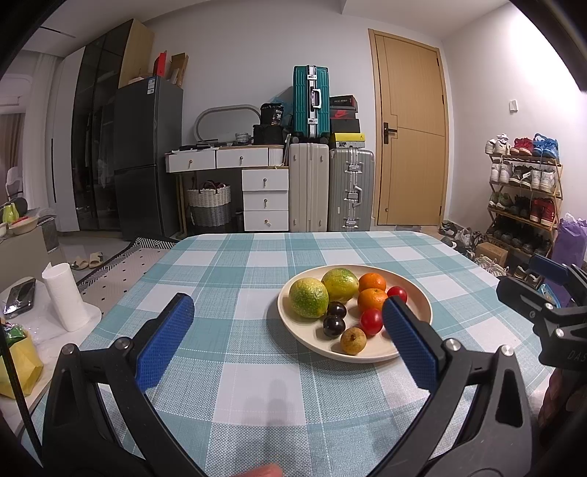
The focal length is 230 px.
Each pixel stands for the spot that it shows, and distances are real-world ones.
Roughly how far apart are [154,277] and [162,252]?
1.356 metres

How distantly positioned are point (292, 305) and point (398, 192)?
2.193 m

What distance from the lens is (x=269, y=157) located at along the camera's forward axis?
1.576 metres

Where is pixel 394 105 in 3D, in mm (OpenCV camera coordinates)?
(1067, -1235, 1820)

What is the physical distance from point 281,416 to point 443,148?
2673 mm

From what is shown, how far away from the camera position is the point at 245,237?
55.6 cm

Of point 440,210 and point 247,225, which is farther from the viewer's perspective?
point 440,210

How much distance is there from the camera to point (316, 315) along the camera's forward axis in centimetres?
24.7

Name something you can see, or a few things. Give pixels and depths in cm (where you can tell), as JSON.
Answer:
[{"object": "longan", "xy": [353, 341], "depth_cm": 19.5}, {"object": "cream plate", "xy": [290, 323]}]

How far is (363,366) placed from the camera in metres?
0.185

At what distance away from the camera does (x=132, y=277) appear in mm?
1134

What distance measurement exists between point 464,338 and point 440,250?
31.6 cm

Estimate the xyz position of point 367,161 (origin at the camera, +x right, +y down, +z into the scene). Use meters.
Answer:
(0.580, -0.500, 1.524)

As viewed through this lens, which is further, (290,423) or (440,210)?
(440,210)

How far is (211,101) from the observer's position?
1.803 m

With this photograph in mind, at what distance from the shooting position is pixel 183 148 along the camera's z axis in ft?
5.037

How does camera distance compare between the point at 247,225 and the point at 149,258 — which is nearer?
the point at 149,258

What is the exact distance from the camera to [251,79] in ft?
5.756
